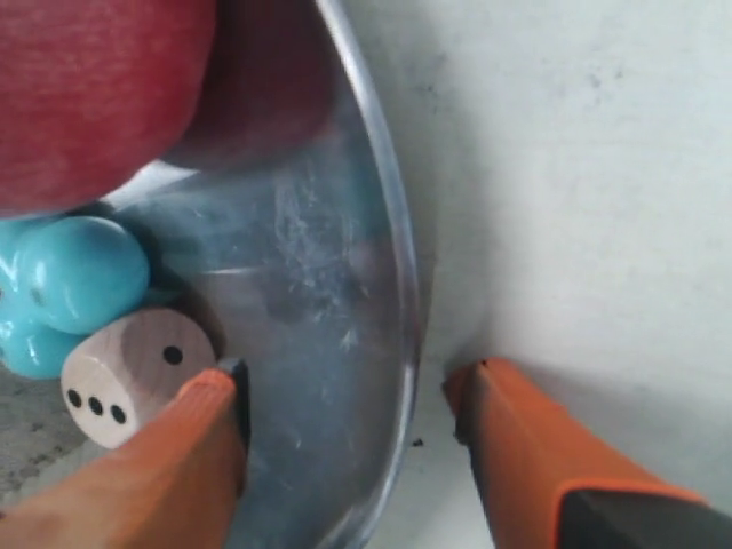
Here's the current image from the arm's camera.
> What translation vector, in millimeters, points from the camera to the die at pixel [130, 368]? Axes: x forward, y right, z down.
[135, -55, 28]
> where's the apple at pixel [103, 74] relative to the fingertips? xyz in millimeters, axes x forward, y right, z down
[-33, -39, -59]
